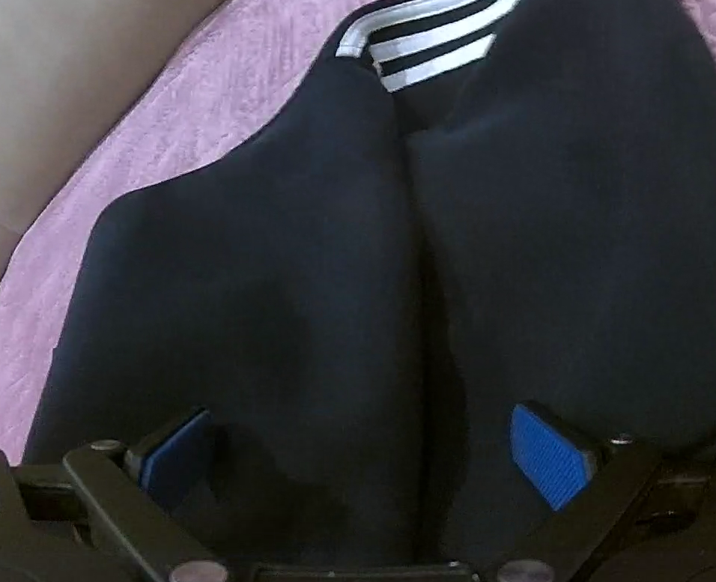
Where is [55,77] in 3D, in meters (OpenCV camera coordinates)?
(-0.407, -0.283, 0.625)

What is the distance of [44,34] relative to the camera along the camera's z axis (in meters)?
0.570

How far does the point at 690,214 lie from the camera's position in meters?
0.118

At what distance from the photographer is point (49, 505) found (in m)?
0.077

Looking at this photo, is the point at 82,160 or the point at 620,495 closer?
the point at 620,495

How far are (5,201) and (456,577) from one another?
3.243 ft

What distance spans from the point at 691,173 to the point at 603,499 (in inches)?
3.66

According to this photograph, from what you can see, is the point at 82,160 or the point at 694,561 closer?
the point at 694,561

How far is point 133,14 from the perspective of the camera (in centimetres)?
56.9

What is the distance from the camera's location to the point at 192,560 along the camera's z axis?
0.057 metres

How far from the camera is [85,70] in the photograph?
0.625 meters

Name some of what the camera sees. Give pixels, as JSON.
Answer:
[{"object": "dark garment", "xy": [434, 220]}]

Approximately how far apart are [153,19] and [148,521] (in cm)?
66.2

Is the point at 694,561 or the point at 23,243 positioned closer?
the point at 694,561

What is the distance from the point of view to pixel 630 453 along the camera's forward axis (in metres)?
0.082

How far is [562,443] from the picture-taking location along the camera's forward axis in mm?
95

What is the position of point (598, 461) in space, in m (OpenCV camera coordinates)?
(0.041, 0.029, 0.085)

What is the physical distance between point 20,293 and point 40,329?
0.216 meters
